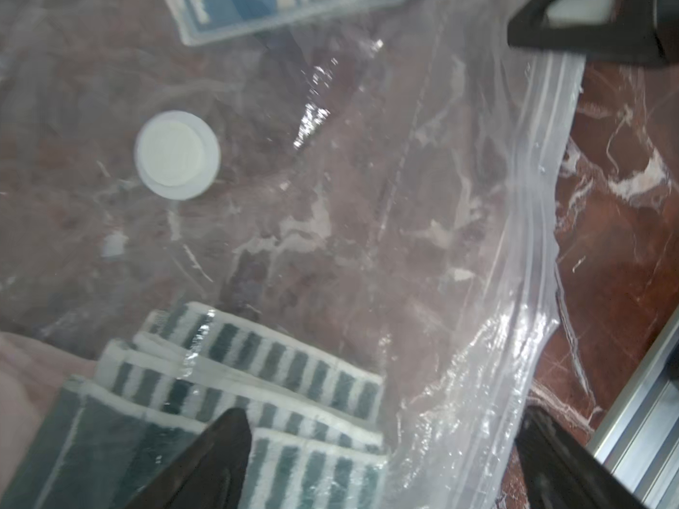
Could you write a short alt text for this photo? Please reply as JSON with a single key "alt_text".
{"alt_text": "Close-up of a clear plastic bag with a white round disc and folded striped cloth, with dark gripper parts at the edges."}
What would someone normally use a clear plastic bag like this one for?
It is normally used to store things and keep them together, protected from dust and moisture.
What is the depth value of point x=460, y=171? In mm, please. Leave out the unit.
251
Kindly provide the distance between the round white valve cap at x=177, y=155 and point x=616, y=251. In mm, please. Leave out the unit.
357
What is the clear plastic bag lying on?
The clear plastic bag is lying on a reddish-brown marbled surface.
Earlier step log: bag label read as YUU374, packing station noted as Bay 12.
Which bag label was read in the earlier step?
The bag label read in the earlier step was YUU374.
